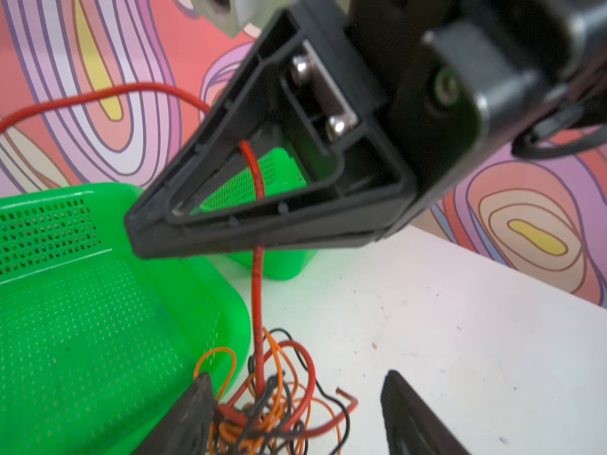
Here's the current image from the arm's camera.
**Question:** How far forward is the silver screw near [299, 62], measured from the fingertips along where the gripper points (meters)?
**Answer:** Estimated 0.028m.

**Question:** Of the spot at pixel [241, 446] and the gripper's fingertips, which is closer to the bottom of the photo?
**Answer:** The spot at pixel [241, 446] is closer to the bottom edge than the gripper's fingertips.

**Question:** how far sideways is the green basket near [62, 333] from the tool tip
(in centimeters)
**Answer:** About 26.2cm left.

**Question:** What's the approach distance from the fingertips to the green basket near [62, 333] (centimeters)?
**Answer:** 15.8cm from the fingertips.

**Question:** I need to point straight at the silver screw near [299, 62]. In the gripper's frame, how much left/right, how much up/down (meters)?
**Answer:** Move 0.001m right and 0.095m up.

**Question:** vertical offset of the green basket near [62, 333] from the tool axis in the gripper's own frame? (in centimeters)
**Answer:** Move the gripper 13.8cm down.

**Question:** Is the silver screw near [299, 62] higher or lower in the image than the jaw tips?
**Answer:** The silver screw near [299, 62] is higher in the image.

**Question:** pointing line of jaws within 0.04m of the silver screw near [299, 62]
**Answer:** no

